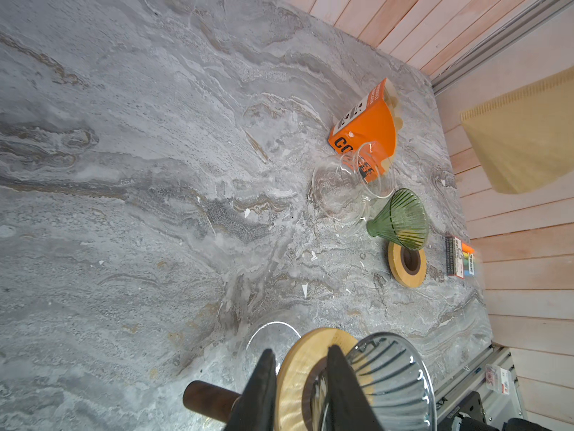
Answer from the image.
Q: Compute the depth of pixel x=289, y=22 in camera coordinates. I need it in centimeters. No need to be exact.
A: It's roughly 45 cm from the lens.
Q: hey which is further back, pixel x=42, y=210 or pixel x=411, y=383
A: Pixel x=42, y=210, by depth.
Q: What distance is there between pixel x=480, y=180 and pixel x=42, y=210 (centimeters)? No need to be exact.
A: Just about 88 cm.
